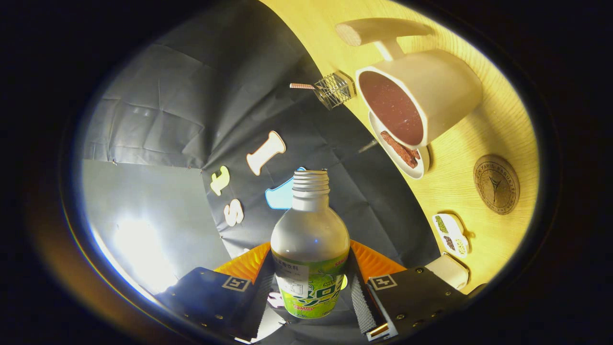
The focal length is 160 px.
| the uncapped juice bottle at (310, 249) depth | 9.2 centimetres |
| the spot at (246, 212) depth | 87.7 centimetres |
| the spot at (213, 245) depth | 94.2 centimetres |
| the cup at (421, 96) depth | 5.1 centimetres |
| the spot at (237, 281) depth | 6.3 centimetres |
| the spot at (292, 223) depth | 10.3 centimetres |
